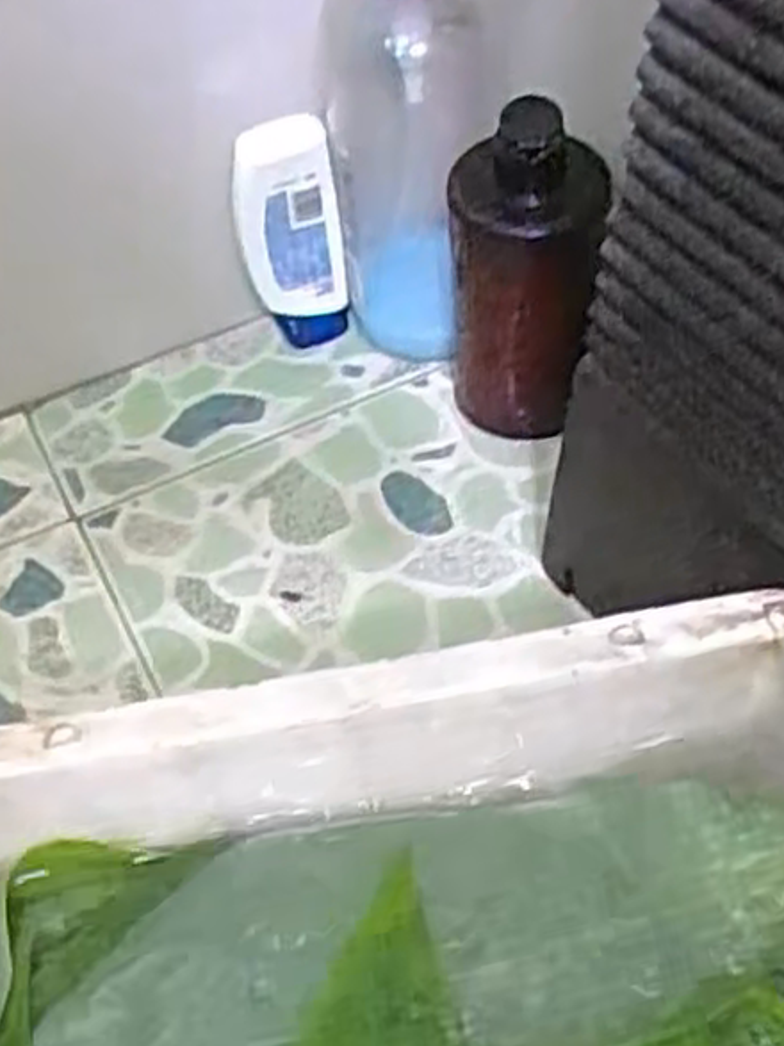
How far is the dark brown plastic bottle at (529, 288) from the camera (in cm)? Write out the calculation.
Opposite edges: (529, 95), (529, 439)
True size ~ 16.1 cm
Size in pixels = 439 - 95 = 344 px
Focal length ~ 1290 px
Depth = focal length * true size / size in pixels = 1290 * 16.1 / 344 = 60.4 cm
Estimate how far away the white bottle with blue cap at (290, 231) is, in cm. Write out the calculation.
Opposite edges: (271, 120), (306, 348)
True size ~ 11.7 cm
Size in pixels = sqrt((306 - 271)**2 + (348 - 120)**2) = 231 px
Depth = focal length * true size / size in pixels = 1290 * 11.7 / 231 = 65.3 cm
